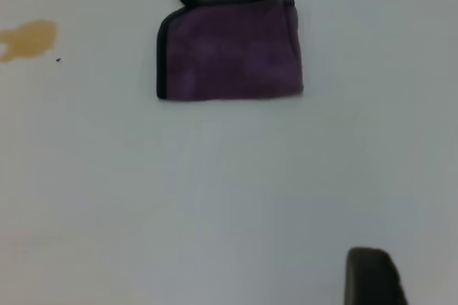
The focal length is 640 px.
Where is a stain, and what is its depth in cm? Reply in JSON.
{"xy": [32, 38], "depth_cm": 59.8}
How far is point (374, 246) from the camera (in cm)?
48.6
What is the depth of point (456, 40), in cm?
59.4
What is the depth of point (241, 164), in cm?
52.6
